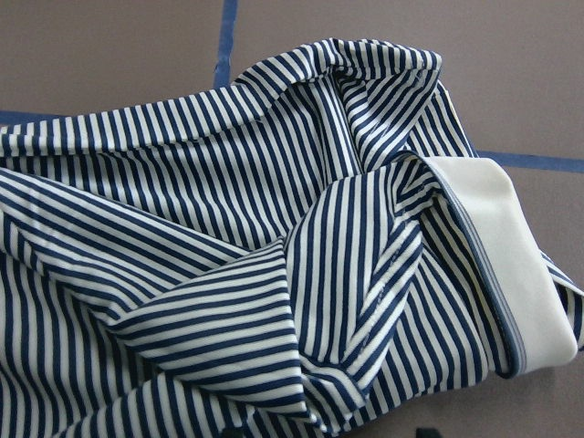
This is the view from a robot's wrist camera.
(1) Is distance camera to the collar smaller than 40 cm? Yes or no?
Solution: Yes
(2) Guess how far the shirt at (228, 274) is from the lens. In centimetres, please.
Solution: 19.2 cm from the camera.
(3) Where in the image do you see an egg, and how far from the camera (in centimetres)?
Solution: I don't see an egg.
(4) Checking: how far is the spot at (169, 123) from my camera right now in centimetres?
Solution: Depth: 23.4 cm.
